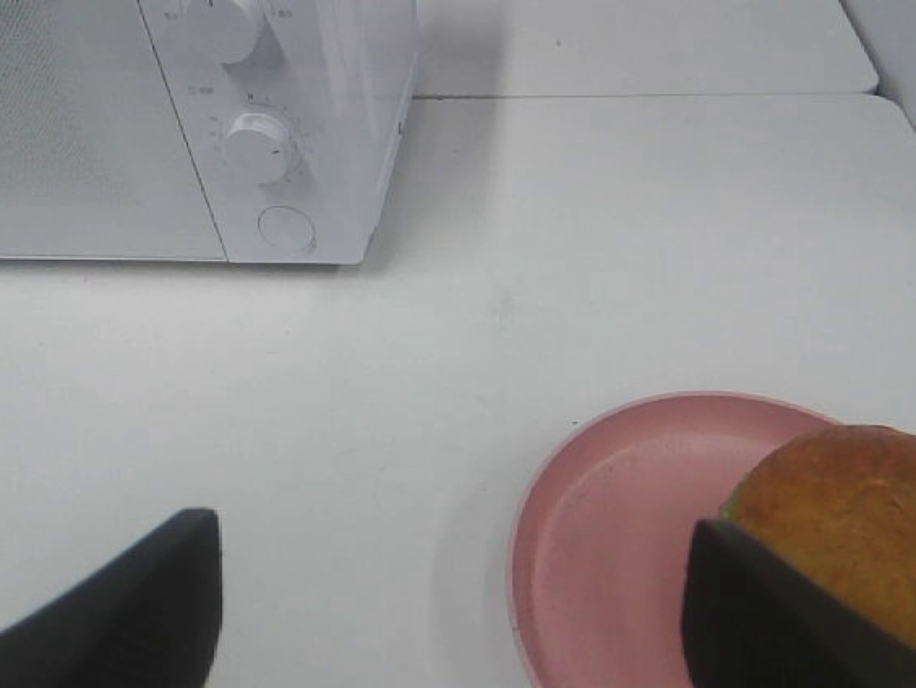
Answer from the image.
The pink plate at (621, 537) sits 28.6 centimeters from the gripper's fingertips.
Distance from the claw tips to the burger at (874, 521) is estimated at 21.1 centimeters.
